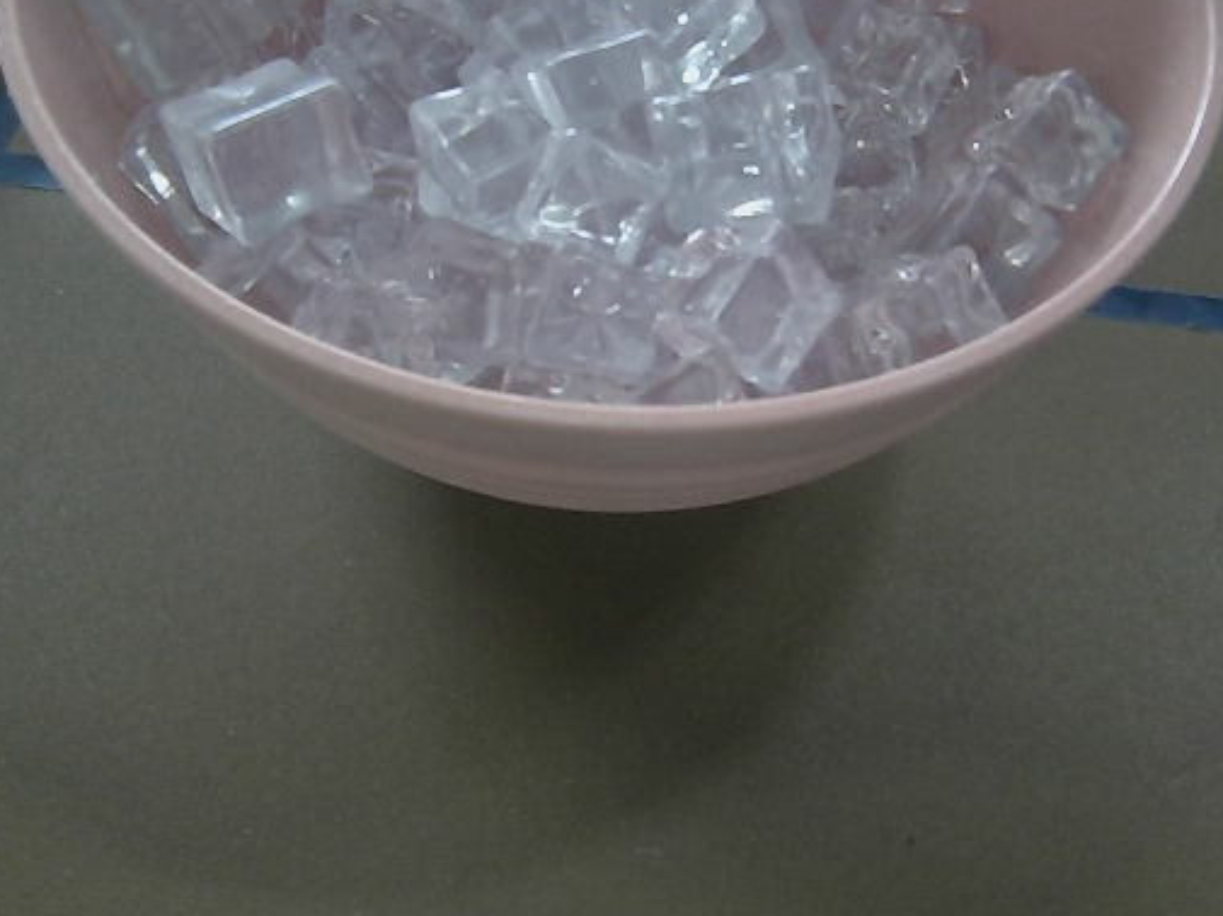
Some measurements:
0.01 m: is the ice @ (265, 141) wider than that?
yes
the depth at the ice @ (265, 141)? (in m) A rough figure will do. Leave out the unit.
0.18
